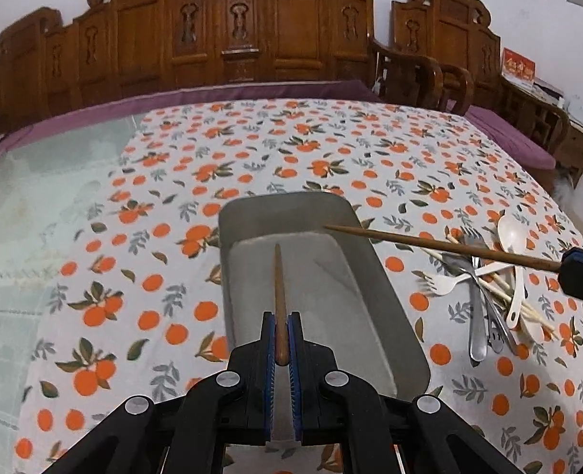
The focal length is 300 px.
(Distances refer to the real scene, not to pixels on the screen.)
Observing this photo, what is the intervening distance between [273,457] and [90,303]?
0.220 m

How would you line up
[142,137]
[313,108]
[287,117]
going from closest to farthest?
[142,137], [287,117], [313,108]

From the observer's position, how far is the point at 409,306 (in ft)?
0.840

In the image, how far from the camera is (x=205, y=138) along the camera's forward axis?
0.480 meters

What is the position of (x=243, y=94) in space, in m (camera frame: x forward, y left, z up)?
(1.002, 0.175, 0.533)

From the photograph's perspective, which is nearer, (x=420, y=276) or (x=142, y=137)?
(x=420, y=276)

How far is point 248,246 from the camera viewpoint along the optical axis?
297 mm

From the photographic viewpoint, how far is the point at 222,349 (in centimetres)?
21.9

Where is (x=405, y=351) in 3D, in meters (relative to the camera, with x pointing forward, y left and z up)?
(0.191, -0.083, -0.082)

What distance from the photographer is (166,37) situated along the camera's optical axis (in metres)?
0.982

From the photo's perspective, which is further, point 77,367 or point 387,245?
point 387,245

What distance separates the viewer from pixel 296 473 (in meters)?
0.152

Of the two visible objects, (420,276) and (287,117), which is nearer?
(420,276)

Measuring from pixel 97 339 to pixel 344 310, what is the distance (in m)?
0.224

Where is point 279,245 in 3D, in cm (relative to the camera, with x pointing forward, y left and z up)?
(29.9, 1.2, -0.8)

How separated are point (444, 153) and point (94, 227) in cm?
59.4

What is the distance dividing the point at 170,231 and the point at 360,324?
0.734 feet

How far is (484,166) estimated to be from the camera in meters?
0.486

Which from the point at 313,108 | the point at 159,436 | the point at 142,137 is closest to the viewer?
the point at 159,436

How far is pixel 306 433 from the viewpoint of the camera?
6.4 centimetres

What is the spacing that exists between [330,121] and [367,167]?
17.9 cm

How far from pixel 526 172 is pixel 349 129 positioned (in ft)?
1.412

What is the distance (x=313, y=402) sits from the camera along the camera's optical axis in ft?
0.237
